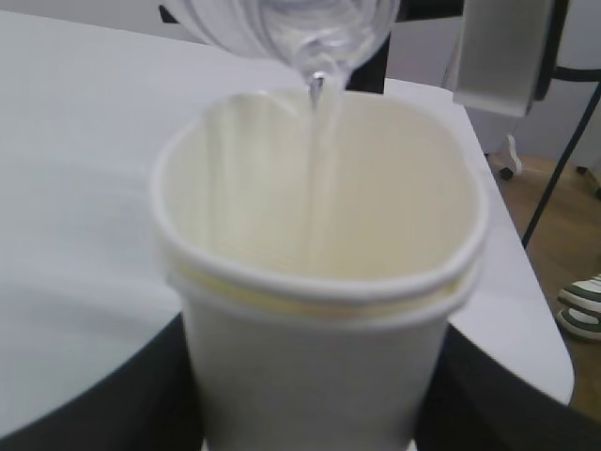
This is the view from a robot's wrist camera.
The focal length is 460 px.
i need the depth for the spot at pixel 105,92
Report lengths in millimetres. about 406 mm
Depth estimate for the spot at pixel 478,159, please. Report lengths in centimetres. about 40.2 cm
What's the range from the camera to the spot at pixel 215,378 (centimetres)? about 8.0 cm
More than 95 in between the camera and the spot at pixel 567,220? nope
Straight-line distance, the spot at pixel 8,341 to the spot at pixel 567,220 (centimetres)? about 159.4 cm
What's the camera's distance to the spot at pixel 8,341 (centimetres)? about 19.9 cm
